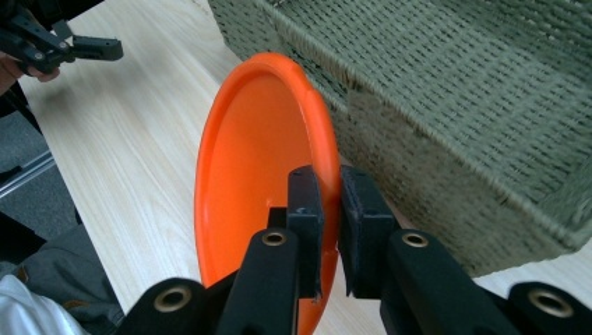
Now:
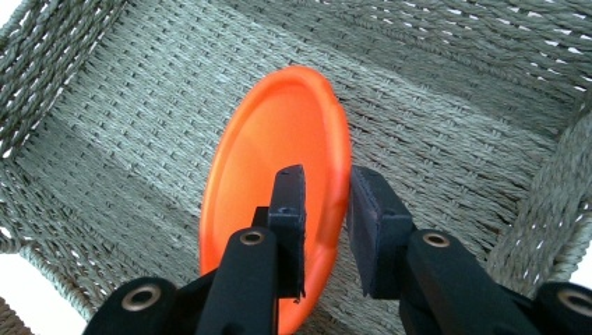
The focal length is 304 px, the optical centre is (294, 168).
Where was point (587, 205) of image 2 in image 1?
out of view
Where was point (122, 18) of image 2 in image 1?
out of view
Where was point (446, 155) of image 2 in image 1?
[556, 106]
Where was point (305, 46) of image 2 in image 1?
[465, 24]
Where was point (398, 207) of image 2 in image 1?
on the gripper
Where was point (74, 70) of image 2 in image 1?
out of view
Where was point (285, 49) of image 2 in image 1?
[451, 23]
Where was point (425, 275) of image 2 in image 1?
on the gripper
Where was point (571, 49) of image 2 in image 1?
out of view
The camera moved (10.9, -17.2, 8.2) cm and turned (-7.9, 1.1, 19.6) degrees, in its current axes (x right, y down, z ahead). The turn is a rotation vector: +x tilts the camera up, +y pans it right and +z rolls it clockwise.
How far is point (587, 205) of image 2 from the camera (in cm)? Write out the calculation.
Match in image 1: out of view, so can't triangulate
Depth ≈ 12.3 cm
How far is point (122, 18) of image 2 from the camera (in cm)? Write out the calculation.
Match in image 1: out of view, so can't triangulate
Depth ≈ 29.1 cm
